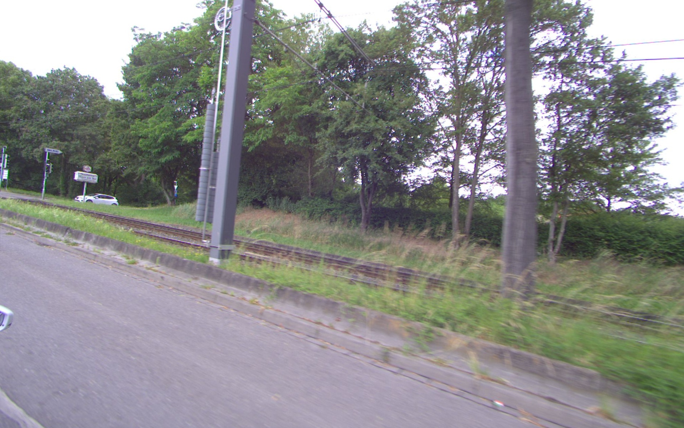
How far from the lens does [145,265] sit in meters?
7.06

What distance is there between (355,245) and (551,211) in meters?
9.15

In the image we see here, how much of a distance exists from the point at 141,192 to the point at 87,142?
10.4 m

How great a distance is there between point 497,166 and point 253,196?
54.0ft

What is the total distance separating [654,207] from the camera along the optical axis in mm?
17853

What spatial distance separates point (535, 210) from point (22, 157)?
170ft

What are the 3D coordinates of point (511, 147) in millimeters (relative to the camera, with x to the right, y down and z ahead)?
(2340, -1020, 4907)

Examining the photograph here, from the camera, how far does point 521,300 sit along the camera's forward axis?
182 inches

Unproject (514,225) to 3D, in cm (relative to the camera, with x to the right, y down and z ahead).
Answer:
(235, 3, 483)

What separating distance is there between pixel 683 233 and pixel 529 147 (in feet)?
49.4

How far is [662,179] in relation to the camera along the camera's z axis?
57.6 ft

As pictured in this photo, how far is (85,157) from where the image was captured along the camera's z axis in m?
39.6

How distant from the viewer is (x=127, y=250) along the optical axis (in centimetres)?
788

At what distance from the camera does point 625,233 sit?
15.1 m

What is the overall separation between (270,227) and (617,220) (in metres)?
17.0

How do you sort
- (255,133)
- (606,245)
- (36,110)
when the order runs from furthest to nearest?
(36,110) → (255,133) → (606,245)

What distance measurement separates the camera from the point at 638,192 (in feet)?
62.7

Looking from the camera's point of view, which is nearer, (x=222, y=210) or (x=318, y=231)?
(x=222, y=210)

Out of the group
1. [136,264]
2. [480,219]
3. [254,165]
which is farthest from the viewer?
[254,165]

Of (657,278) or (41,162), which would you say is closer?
(657,278)

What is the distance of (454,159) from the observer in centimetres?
2010

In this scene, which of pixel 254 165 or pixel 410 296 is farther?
pixel 254 165

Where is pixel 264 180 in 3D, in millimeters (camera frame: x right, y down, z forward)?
(-5609, -2929, 24999)
